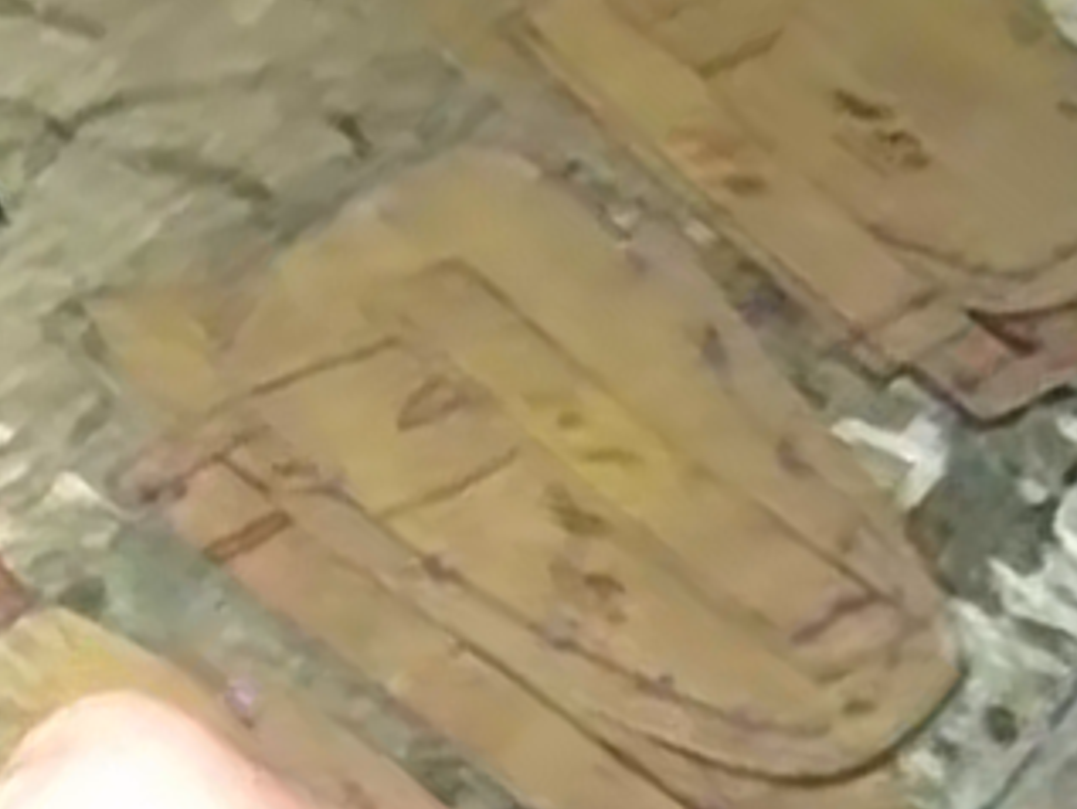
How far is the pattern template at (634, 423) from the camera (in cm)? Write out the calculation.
Edges: (280, 255), (941, 702)
True size: about 15.8 cm
Size in pixels = sqrt((941 - 280)^2 + (702 - 255)^2) = 798 px
Focal length: about 2630 px
Distance from the camera = focal length * true size / size in pixels = 2630 * 15.8 / 798 = 52.1 cm
